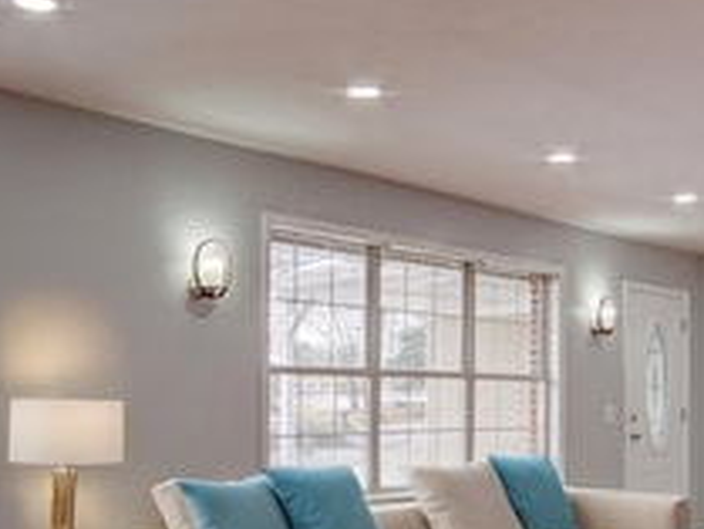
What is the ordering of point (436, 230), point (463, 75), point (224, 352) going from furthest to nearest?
point (436, 230)
point (224, 352)
point (463, 75)

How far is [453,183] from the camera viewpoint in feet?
19.9

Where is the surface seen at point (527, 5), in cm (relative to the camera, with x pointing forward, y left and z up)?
(338, -53, 77)

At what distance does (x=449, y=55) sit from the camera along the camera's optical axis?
386cm

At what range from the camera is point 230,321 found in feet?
16.6

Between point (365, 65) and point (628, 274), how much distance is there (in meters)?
4.49

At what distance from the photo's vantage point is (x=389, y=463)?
5909 millimetres

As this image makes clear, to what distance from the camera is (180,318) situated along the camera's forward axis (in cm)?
486

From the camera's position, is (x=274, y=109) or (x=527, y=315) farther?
(x=527, y=315)

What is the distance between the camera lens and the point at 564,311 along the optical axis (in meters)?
7.22

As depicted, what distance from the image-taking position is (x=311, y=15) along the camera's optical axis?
3.47 metres

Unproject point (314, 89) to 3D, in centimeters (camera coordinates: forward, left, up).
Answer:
(426, 14, 66)

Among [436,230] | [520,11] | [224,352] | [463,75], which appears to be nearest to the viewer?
[520,11]

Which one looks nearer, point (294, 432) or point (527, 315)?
point (294, 432)

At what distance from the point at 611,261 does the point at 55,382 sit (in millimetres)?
4572

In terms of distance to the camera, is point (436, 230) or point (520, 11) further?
point (436, 230)

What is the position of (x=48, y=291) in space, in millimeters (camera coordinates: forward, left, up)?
(4390, 1221, -118)

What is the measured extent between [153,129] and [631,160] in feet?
7.62

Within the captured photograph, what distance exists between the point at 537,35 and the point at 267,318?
6.99 feet

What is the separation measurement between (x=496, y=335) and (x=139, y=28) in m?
3.76

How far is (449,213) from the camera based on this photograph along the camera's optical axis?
20.9 feet

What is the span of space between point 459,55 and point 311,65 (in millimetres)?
527

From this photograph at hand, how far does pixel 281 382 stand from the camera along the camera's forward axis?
5360 millimetres
